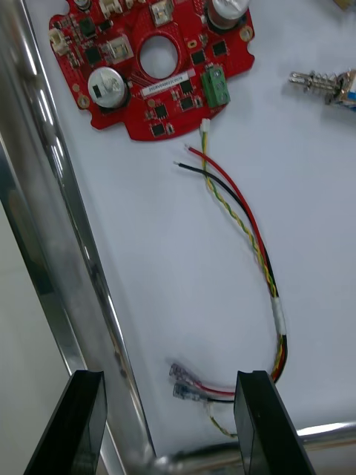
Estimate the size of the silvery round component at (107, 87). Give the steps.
Physical size ≈ 1.5 cm
Endpoints: (90, 96), (122, 80)
Apparent size = √((122 - 90)² + (96 - 80)²) = 36 px
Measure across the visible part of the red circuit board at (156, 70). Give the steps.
Physical size ≈ 8.9 cm
Endpoints: (61, 70), (247, 70)
Apparent size = 247 - 61 = 186 px
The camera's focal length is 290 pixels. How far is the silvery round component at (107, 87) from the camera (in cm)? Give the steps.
Distance from the camera = focal length · physical size / apparent size = 290 · 1.5 / 36 = 12.1 cm
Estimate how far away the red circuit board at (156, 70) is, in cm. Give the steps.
Distance from the camera = focal length · physical size / apparent size = 290 · 8.9 / 186 = 13.9 cm
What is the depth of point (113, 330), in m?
0.175
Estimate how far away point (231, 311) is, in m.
0.174
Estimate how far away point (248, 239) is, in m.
0.163
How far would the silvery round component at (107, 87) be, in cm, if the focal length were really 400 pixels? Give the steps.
Distance from the camera = focal length · physical size / apparent size = 400 · 1.5 / 36 = 16.7 cm
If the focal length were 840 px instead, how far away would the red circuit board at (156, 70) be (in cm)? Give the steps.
Distance from the camera = focal length · physical size / apparent size = 840 · 8.9 / 186 = 40.2 cm
